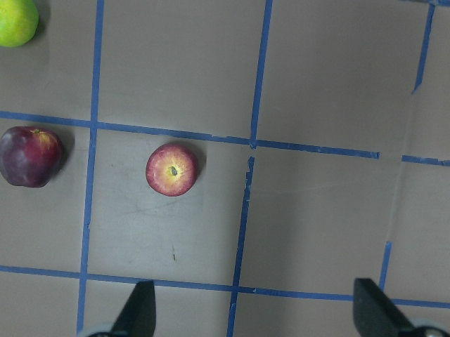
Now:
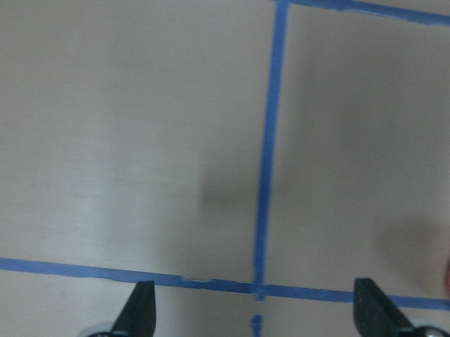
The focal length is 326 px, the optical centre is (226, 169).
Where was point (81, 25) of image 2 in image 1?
out of view
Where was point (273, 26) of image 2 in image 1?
out of view
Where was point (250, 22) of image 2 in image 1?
out of view
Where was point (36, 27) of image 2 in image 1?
out of view
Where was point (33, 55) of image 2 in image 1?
out of view
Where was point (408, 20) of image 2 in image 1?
out of view
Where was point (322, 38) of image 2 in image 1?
out of view
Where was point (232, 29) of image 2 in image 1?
out of view
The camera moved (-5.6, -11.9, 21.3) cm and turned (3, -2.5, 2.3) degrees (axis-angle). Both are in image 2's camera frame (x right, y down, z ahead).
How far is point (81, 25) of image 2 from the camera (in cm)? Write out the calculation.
In image 1: out of view, so can't triangulate
Depth ~ 26.9 cm
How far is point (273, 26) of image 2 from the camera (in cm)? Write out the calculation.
In image 1: out of view, so can't triangulate
Depth ~ 26.9 cm
